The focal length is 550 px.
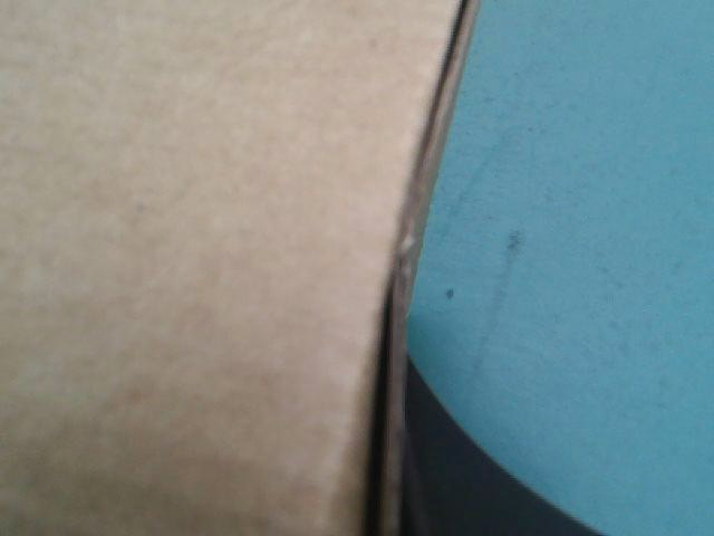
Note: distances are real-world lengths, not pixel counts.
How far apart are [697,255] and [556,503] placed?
0.388 ft

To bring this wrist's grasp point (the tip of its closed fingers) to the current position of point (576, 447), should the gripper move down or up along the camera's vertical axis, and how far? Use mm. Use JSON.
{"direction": "down", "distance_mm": 49}

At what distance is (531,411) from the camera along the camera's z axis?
0.741ft

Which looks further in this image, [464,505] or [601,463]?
[601,463]

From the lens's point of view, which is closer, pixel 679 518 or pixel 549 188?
pixel 679 518

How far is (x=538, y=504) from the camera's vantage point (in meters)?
0.07

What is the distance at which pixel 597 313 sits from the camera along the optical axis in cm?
23.4

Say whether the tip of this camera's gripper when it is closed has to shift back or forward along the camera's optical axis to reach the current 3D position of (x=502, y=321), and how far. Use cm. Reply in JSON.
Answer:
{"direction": "forward", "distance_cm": 11.6}

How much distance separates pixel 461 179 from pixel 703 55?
128 mm

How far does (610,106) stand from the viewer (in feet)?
0.86

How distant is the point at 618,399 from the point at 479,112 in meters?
0.14

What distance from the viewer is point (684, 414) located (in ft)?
0.71

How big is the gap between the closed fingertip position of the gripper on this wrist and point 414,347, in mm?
121

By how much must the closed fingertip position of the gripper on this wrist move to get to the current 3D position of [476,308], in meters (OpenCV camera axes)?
(0.052, -0.003, 0.119)

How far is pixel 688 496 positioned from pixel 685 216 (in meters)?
0.11

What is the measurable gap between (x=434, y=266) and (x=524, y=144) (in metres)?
0.07

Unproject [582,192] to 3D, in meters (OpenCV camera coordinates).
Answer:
(0.103, -0.022, 0.250)

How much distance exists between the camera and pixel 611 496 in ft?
0.70

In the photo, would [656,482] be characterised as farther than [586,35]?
No

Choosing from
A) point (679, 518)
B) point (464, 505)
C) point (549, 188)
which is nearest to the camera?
point (464, 505)

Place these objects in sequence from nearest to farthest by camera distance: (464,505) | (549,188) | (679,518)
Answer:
(464,505) → (679,518) → (549,188)

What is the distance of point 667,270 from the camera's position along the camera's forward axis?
0.23 m

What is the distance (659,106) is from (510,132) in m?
0.07

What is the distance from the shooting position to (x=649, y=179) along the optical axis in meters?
0.25

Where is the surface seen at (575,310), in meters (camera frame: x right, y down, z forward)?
(0.093, 0.029, 0.235)

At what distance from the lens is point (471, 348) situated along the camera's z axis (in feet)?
0.78

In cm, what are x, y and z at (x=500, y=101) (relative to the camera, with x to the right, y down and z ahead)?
(7.1, -6.9, 27.0)
